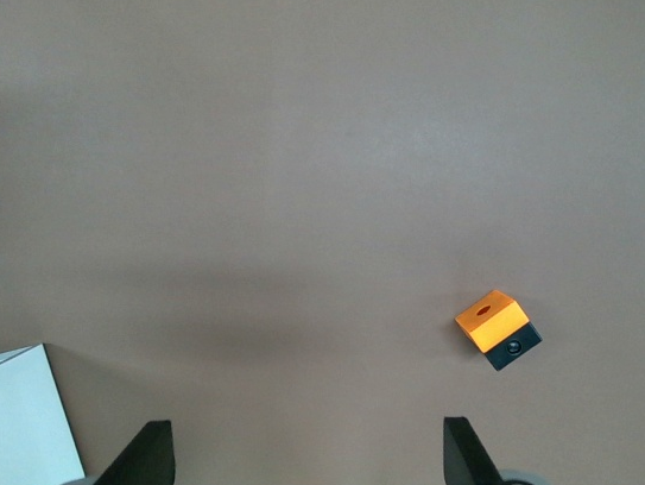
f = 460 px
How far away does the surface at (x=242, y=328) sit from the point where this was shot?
around 25.6 inches
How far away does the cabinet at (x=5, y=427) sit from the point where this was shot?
around 21.9 inches
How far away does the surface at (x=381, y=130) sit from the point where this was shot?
around 24.3 inches
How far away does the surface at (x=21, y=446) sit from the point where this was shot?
around 22.5 inches
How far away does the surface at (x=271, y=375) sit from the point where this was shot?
around 25.8 inches
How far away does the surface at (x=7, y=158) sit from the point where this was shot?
around 25.0 inches
